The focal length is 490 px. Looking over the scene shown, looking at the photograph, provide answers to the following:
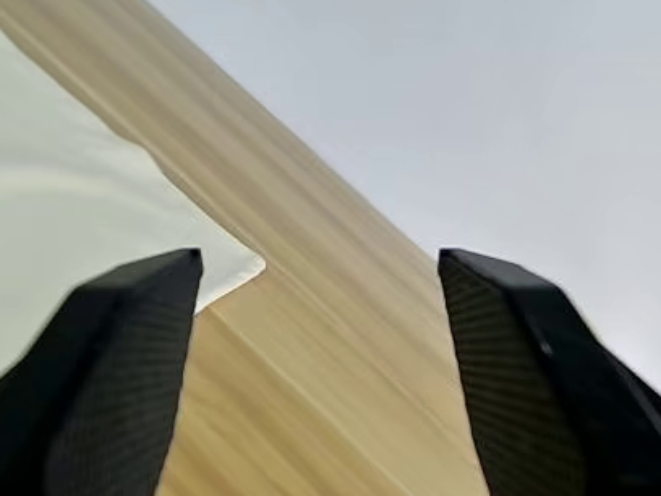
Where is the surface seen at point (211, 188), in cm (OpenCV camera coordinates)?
(-9.6, -4.8, 38.8)

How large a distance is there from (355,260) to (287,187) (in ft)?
0.343

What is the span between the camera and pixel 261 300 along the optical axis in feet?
1.103

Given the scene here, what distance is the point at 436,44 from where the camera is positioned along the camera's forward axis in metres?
0.559

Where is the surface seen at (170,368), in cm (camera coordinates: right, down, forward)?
(-2.8, 2.2, 8.6)

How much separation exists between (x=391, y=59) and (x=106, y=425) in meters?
0.573

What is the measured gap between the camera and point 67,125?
0.998 ft

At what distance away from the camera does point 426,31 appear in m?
0.554

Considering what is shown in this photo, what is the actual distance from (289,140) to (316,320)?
310mm

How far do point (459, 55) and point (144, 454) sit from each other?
57.1 cm

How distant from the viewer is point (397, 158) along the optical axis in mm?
618

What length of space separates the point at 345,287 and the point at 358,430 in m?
0.155

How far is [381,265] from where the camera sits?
0.551m

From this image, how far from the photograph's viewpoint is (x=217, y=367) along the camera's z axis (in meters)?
0.263

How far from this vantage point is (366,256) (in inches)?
21.08

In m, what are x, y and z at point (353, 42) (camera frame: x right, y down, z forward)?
(0.027, -0.239, 0.570)

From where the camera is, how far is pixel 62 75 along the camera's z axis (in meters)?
0.342

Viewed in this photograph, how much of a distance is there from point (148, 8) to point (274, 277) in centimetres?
41.7
